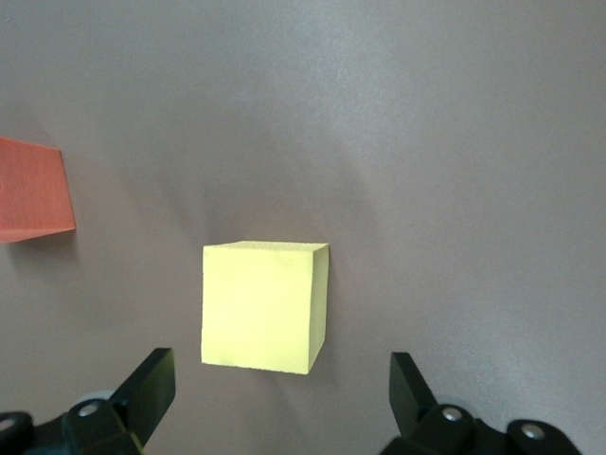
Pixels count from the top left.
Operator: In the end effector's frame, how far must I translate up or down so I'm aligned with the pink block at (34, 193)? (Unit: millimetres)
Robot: up by 80 millimetres
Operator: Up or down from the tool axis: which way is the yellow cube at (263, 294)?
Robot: up
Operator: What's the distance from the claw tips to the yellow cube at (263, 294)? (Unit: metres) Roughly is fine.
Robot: 0.04 metres
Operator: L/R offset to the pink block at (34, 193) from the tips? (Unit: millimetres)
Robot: left by 178 millimetres
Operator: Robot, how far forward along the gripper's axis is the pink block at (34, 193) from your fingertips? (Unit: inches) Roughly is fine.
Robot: 4 inches
